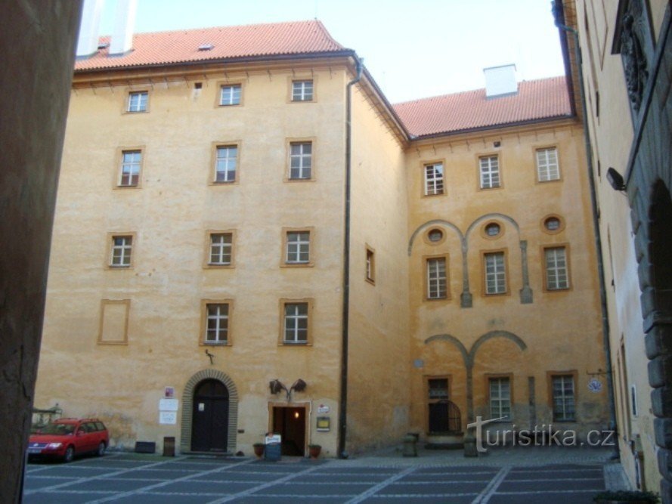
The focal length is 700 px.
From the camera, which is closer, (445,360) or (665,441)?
(665,441)

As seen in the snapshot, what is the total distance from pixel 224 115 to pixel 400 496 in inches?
652

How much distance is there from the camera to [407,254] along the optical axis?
99.2 ft

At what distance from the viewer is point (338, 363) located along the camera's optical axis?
2292 centimetres

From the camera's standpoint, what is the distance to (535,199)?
2889 cm

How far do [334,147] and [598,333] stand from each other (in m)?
12.1

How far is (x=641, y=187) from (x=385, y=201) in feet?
70.5

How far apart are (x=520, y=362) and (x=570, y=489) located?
12685 mm

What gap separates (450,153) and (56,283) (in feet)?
56.1

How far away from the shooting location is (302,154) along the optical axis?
25.6 m

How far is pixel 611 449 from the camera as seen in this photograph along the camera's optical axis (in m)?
24.9

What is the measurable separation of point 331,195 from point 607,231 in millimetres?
10965

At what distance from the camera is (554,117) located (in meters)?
29.2

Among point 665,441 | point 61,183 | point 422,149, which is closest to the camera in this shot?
point 665,441

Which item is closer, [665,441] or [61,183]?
[665,441]

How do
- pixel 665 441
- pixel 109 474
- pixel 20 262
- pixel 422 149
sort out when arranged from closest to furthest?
pixel 20 262, pixel 665 441, pixel 109 474, pixel 422 149

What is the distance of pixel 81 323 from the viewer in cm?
2493

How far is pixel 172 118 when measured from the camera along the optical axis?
87.7 ft

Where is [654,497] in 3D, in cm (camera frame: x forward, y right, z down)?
(919, 417, 322)

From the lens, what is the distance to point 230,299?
2425cm

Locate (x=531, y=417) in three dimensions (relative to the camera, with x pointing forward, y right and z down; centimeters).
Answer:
(2679, 747, 632)

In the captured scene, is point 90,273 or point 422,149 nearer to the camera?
point 90,273

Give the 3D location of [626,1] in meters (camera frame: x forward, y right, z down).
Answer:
(6.52, 2.70, -2.33)
